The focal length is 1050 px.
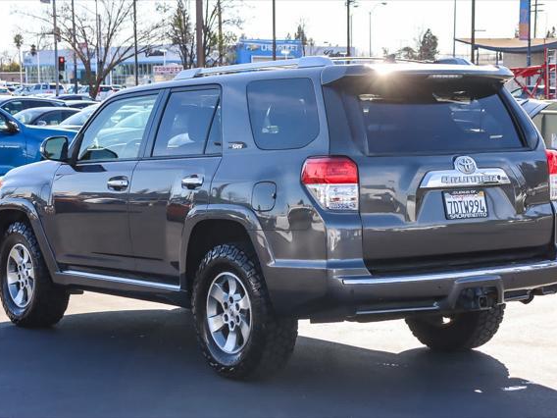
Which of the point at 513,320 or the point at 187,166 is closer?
the point at 187,166

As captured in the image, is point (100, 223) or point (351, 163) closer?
point (351, 163)

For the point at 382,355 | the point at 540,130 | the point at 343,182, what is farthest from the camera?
the point at 540,130

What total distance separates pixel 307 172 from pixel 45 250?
2.87 meters

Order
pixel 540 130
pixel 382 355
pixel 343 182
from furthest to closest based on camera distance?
1. pixel 540 130
2. pixel 382 355
3. pixel 343 182

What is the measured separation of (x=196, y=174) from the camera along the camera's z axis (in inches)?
256

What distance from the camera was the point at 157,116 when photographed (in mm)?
7049

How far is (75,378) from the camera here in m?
6.57

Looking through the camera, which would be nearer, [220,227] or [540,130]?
[220,227]

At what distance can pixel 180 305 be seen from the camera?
22.1ft

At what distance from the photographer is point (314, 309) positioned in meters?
5.73

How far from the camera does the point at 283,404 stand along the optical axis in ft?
19.3

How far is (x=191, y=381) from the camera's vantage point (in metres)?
6.43

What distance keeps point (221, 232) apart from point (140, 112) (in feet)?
5.00

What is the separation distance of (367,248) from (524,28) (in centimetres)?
7433

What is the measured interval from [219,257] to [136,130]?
1.49 metres

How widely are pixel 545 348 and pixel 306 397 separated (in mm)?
2156

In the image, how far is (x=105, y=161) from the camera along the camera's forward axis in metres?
7.43

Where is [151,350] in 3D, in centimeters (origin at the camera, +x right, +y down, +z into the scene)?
(-89, 99, 732)

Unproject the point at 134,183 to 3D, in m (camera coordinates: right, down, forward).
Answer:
(-0.96, -0.17, 6.99)

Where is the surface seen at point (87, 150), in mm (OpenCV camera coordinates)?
(-1398, -428, 7691)

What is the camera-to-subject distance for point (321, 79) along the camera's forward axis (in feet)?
19.5

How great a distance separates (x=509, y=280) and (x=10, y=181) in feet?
13.6
